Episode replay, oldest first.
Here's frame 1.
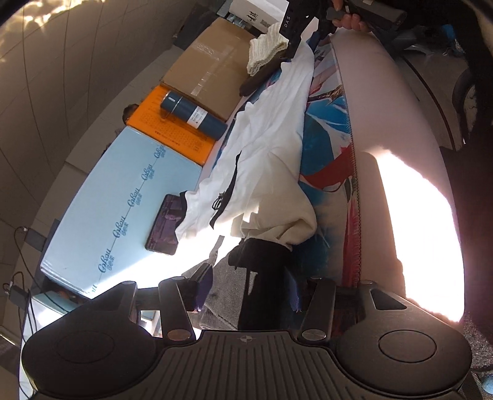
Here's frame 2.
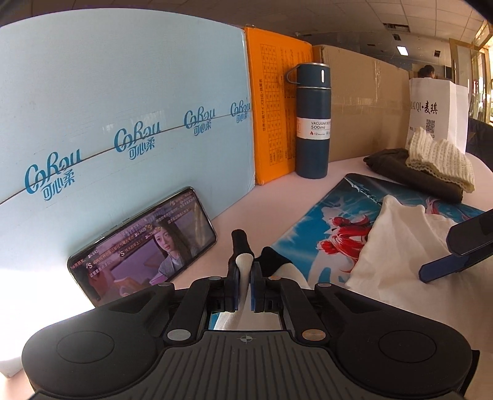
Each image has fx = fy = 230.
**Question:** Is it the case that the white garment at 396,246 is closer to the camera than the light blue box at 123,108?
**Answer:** no

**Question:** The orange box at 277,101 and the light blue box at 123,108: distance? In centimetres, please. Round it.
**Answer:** 29 centimeters

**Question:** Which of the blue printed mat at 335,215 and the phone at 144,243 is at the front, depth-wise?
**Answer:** the phone

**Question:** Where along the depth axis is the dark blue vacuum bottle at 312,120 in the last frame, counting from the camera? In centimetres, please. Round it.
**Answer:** 37 centimeters

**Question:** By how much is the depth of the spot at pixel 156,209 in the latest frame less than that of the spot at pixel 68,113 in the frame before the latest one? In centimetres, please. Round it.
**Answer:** 226 centimeters

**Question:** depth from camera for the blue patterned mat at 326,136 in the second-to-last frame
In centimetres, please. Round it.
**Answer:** 20 centimeters

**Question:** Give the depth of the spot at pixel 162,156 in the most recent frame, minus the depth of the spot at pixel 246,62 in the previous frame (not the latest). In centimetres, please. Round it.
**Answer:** -53 centimeters

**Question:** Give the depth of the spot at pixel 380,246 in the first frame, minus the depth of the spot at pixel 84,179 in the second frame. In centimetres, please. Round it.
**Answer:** -4 centimeters

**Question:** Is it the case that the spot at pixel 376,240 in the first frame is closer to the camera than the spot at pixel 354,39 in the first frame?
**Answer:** yes

